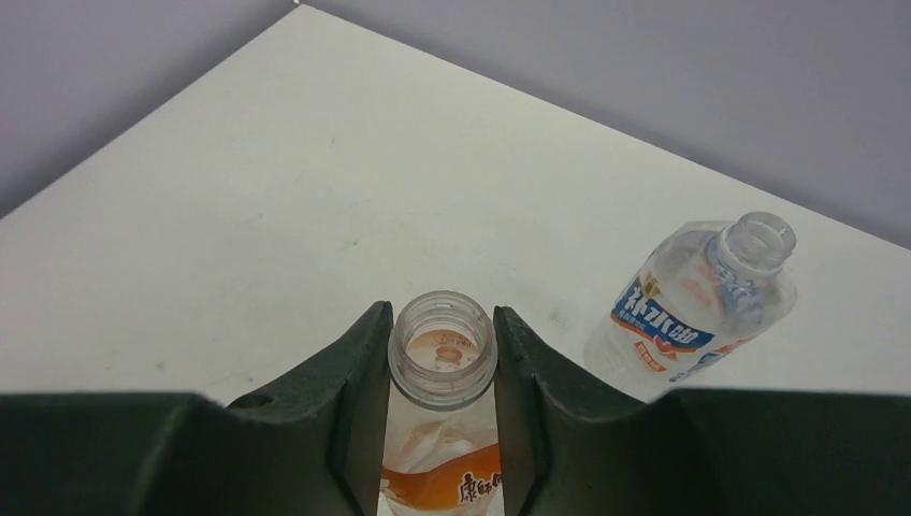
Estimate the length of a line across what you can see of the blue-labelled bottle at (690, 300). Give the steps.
Physical size ~ 7.0 cm
Edge pixels: (657, 246), (725, 356)
Size in the image = sqrt((725 - 657)**2 + (356 - 246)**2) = 129 px
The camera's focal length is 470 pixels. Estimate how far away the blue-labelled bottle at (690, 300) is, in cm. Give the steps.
Depth = focal length * physical size / size in the image = 470 * 7.0 / 129 = 25.5 cm
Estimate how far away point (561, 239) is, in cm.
44.8
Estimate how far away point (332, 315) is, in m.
0.391
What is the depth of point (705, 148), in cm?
50.9
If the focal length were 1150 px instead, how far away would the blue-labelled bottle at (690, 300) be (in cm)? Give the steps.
Depth = focal length * physical size / size in the image = 1150 * 7.0 / 129 = 62.4 cm
